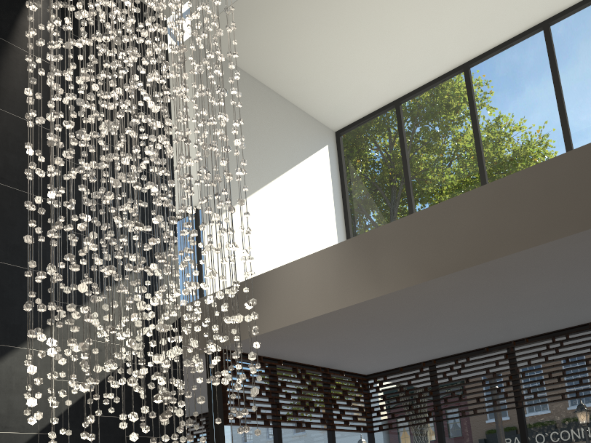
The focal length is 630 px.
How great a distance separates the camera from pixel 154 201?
3.86 m

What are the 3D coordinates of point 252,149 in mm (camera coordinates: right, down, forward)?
(-438, -704, 6821)

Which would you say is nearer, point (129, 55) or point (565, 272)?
point (129, 55)

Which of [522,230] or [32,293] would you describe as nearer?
[32,293]

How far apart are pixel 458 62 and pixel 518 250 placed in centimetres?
399

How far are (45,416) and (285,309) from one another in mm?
1893

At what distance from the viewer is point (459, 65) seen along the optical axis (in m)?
7.35

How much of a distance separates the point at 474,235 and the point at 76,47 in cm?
348

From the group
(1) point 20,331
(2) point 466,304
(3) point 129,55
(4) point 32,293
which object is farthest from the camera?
(2) point 466,304

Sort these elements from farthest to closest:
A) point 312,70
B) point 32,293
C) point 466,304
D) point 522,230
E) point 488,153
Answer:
point 312,70
point 488,153
point 466,304
point 522,230
point 32,293

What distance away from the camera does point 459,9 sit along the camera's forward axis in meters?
6.62

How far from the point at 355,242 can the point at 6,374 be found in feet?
8.23

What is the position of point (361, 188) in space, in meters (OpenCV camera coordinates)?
(0.79, -0.38, 7.81)

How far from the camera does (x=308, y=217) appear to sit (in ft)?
23.7

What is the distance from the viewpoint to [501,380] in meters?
5.92

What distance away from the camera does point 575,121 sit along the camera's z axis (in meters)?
6.30

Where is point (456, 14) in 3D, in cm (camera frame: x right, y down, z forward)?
(158, -195, 669)

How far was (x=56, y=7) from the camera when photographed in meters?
4.02

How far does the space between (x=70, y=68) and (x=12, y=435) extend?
2.28 meters

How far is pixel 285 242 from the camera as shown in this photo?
672 centimetres

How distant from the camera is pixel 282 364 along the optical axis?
229 inches

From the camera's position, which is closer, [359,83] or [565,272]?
[565,272]

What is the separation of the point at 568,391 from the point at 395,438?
193cm
